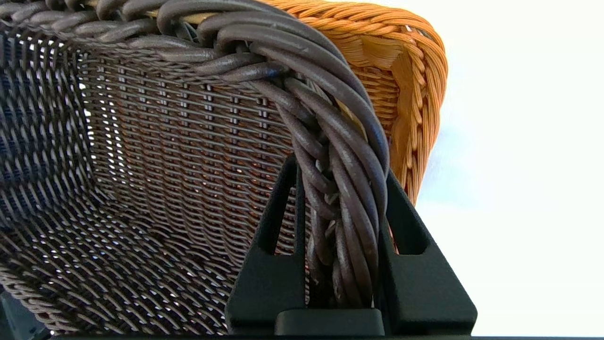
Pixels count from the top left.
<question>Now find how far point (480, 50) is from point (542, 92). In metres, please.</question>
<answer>Estimated: 0.058 m.</answer>
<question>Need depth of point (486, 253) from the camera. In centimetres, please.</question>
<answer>30.5 cm, roughly.</answer>
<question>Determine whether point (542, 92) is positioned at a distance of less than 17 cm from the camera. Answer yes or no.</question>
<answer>no</answer>
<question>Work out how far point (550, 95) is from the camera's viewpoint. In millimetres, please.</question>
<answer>I'd estimate 236 mm.</answer>
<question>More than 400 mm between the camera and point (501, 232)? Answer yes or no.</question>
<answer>no</answer>
